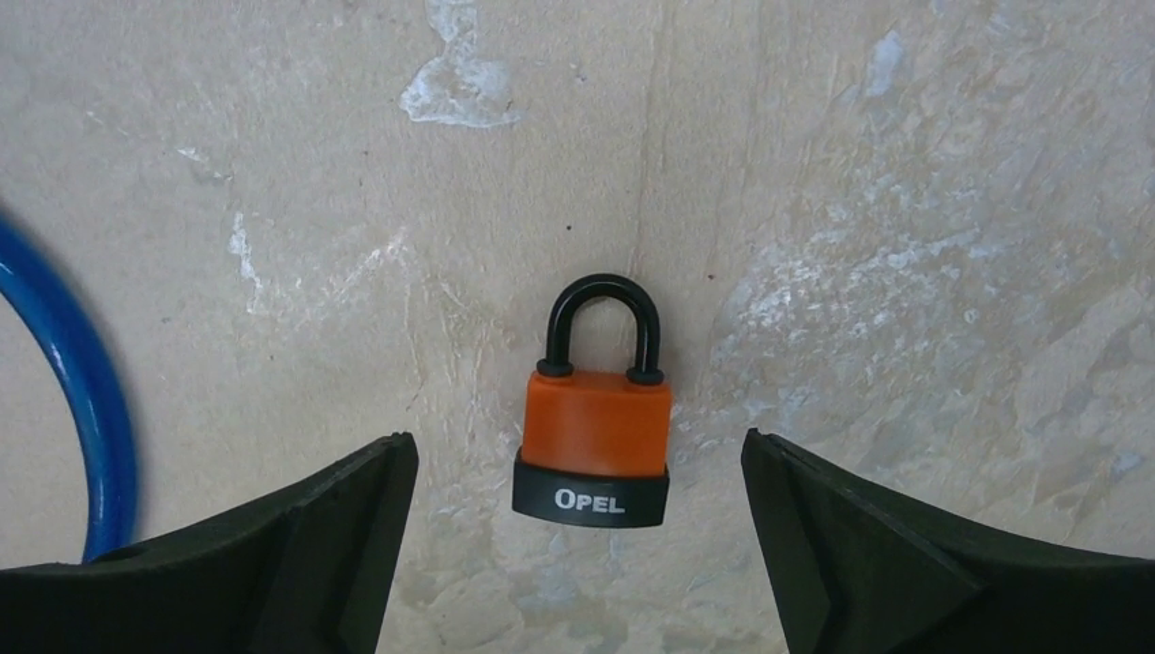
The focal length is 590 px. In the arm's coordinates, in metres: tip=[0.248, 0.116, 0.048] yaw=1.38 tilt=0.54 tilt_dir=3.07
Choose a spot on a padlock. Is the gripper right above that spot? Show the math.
Padlock: pixel (591, 473)
Spot straight below the gripper: (586, 410)
Error right in the picture ≈ 0.001 m
Error up in the picture ≈ -0.018 m
Picture right, in the arm's axes = (cos(yaw), sin(yaw)) = (cos(1.38), sin(1.38)) = (0.190, 0.982)
Picture up, in the arm's axes = (-sin(yaw), cos(yaw)) = (-0.982, 0.190)
Move = error right * picture right + error up * picture up = 0.001 * (0.190, 0.982) + (-0.018) * (-0.982, 0.190) = (0.018, -0.002) m
Goal = tip + move = (0.248, 0.116) + (0.018, -0.002) = (0.266, 0.114) m
Distance to move = sqrt(0.018^2 + (-0.002)^2) = 0.018 m
Lined up (within 0.02 m)? 0.018 < 0.02, so yes
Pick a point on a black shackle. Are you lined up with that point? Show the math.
Black shackle: pixel (604, 285)
Spot straight below the gripper: (586, 410)
Error right in the picture ≈ 0.004 m
Error up in the picture ≈ 0.033 m
Picture right, in the arm's axes = (cos(yaw), sin(yaw)) = (cos(1.38), sin(1.38)) = (0.190, 0.982)
Picture up, in the arm's axes = (-sin(yaw), cos(yaw)) = (-0.982, 0.190)
Move = error right * picture right + error up * picture up = 0.004 * (0.190, 0.982) + 0.033 * (-0.982, 0.190) = (-0.032, 0.010) m
Goal = tip + move = (0.248, 0.116) + (-0.032, 0.010) = (0.216, 0.126) m
Distance to move = sqrt((-0.032)^2 + 0.010^2) = 0.034 m
Lined up (within 0.02 m)? 0.034 >= 0.02, so no
